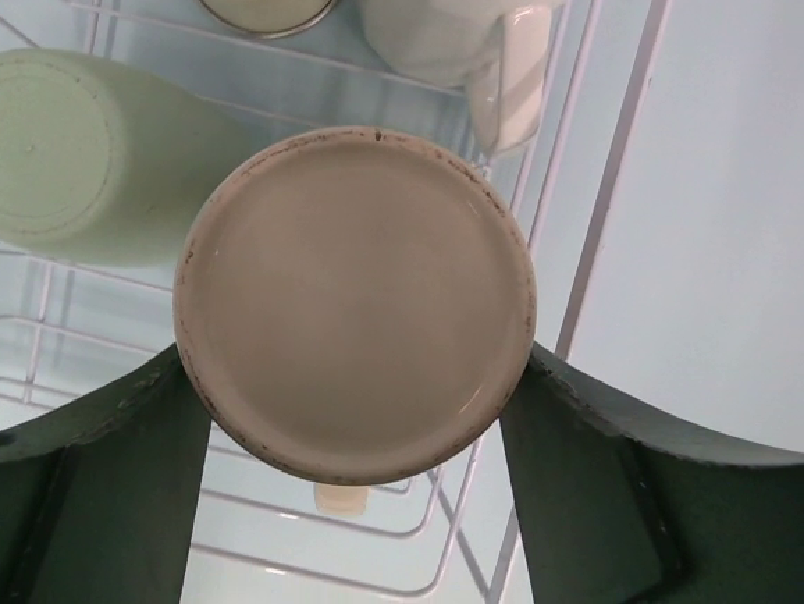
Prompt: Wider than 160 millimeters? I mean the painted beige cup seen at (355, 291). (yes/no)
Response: no

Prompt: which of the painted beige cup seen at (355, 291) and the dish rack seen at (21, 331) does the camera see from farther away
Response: dish rack

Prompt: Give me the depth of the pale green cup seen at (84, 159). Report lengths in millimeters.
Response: 145

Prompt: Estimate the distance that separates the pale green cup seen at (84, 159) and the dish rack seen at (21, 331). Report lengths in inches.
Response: 7.1

